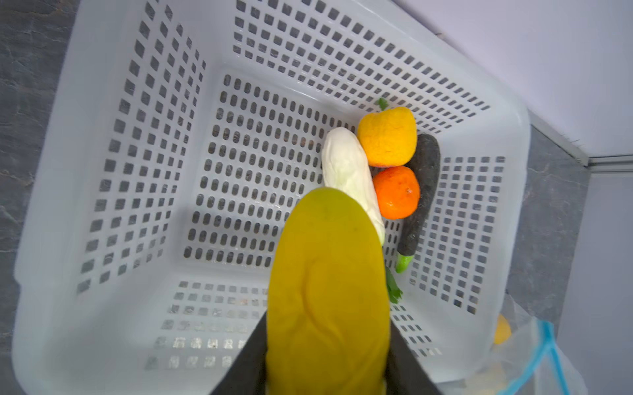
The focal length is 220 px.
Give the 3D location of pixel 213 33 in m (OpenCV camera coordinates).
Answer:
(-0.090, -0.127, 0.188)

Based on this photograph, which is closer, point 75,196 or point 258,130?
point 75,196

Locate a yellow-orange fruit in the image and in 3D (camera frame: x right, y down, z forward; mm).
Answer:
(387,137), at (65, -52, 217)

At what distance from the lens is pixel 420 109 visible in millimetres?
249

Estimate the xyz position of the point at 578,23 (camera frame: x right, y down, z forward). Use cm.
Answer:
(31.2, -19.4, 26.9)

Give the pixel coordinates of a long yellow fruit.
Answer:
(328, 267)

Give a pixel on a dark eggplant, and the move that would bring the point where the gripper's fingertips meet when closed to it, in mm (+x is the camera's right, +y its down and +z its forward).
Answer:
[423, 192], offset (125, -53, 175)

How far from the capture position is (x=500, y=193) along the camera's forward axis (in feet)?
0.768

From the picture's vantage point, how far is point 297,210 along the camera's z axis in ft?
0.253

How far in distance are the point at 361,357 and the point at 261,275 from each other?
0.632 feet

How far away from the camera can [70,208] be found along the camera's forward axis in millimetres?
111

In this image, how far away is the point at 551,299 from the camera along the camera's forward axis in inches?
18.54

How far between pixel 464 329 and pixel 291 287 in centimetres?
24.7

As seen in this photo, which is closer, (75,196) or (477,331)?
(75,196)

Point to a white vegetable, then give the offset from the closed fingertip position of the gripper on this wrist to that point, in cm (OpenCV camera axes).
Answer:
(346, 168), offset (2.6, -7.5, 12.2)

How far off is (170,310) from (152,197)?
79mm

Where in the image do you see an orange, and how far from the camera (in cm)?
[397,192], 24.2 cm

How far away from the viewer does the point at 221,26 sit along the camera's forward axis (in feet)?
0.607

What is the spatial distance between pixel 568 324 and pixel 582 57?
1.703 ft

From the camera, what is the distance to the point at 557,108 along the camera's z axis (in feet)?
1.335

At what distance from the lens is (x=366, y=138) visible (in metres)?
0.227

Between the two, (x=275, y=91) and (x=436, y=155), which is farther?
(x=436, y=155)
